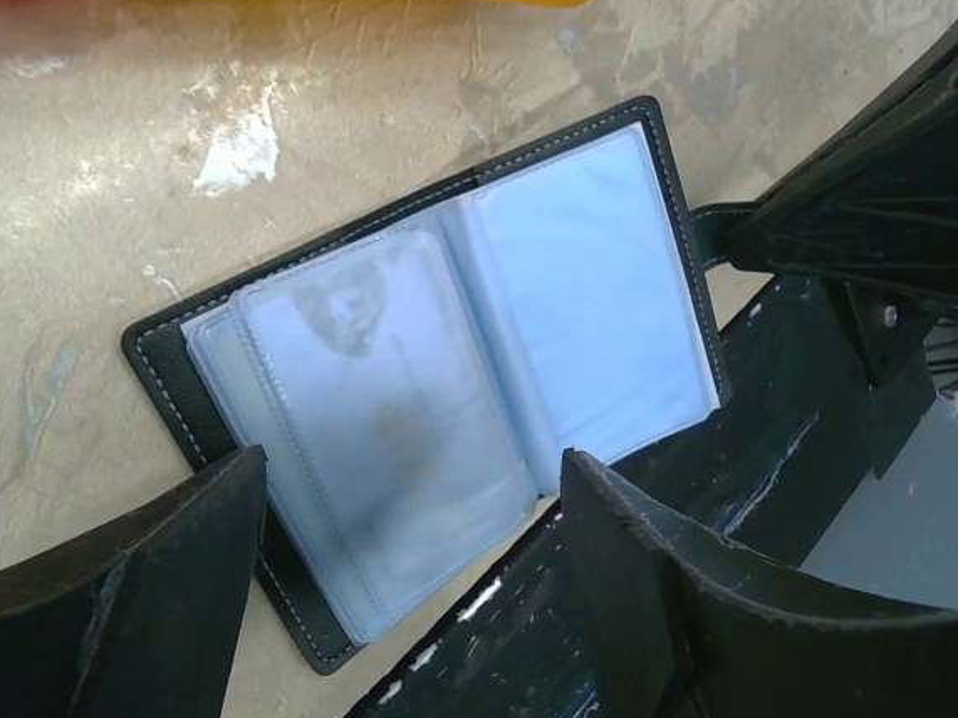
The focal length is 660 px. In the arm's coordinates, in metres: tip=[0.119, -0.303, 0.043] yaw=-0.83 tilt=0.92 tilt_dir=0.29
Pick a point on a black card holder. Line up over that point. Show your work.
Black card holder: at (155, 343)
Spot straight below the gripper: (372, 448)
Gap right in the picture ≈ -0.050 m
Gap up in the picture ≈ 0.027 m
Picture right, in the arm's axes = (cos(yaw), sin(yaw)) = (cos(-0.83), sin(-0.83)) = (0.675, -0.738)
Picture up, in the arm's axes = (-sin(yaw), cos(yaw)) = (0.738, 0.675)
Move = gap right × picture right + gap up × picture up = -0.050 × (0.675, -0.738) + 0.027 × (0.738, 0.675) = (-0.014, 0.055) m
Goal = tip + move = (0.119, -0.303) + (-0.014, 0.055) = (0.105, -0.248) m
Length of the move = √((-0.014)² + 0.055²) = 0.057 m
Lined up before moving (within 0.02 m)? 0.057 ≥ 0.02, so no
